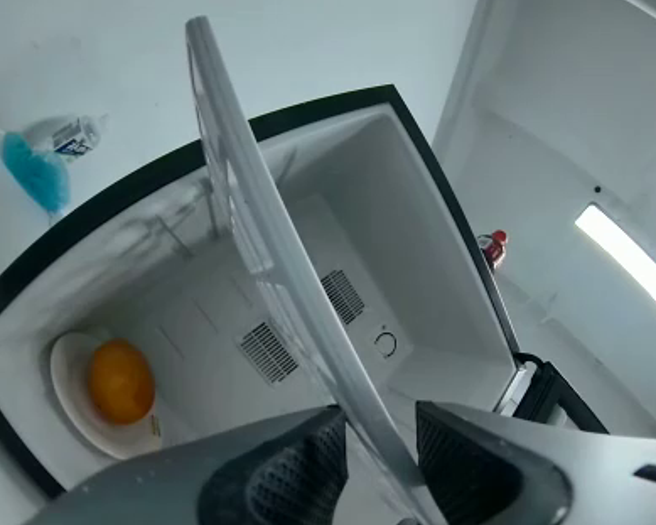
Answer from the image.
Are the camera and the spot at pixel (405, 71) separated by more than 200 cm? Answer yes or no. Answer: No
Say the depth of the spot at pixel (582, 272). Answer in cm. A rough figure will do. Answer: 161 cm
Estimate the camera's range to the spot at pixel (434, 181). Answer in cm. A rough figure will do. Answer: 24 cm
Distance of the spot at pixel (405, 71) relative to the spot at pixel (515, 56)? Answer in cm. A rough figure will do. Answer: 121 cm
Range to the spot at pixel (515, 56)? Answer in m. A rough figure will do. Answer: 1.22 m
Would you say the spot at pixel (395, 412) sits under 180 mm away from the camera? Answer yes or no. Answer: No
